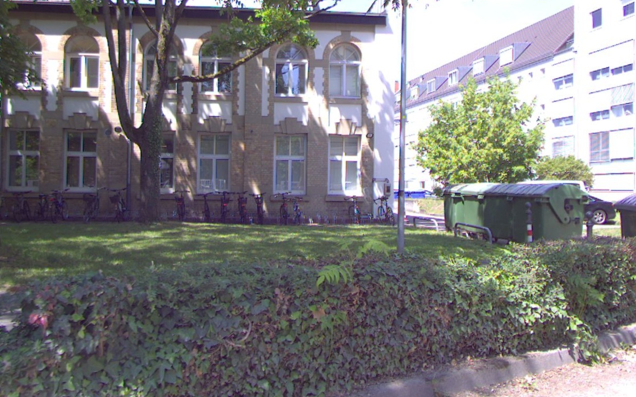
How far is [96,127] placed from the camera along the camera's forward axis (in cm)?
1992

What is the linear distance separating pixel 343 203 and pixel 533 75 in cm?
3661

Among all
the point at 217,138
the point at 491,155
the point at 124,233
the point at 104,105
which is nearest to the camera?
the point at 124,233

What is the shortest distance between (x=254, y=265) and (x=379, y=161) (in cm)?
1407

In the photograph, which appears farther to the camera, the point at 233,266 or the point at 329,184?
the point at 329,184

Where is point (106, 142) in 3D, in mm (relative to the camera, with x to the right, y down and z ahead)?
(-7863, -1998, 19939)

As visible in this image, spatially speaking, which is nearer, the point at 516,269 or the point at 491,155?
the point at 516,269

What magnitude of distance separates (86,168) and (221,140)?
750 centimetres

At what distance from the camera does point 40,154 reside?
19639mm

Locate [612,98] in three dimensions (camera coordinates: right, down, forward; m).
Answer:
(21.64, -7.12, 42.38)

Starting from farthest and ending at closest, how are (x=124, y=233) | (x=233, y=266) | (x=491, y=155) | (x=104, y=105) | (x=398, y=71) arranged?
(x=491, y=155) → (x=104, y=105) → (x=124, y=233) → (x=398, y=71) → (x=233, y=266)

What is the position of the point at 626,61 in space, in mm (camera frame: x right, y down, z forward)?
(23290, -10045, 43388)

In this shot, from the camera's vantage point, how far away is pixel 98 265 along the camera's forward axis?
7.70m

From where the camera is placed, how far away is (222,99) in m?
20.7

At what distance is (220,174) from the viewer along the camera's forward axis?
21.3m

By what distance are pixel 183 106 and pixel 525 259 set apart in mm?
17363

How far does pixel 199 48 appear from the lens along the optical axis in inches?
658

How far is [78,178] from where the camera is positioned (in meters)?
20.1

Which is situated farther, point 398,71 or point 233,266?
point 398,71

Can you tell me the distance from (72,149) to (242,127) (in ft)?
21.2

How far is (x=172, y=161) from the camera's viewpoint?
20523 mm

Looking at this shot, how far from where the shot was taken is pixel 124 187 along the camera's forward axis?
65.6 ft

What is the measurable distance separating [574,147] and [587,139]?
1.47 m
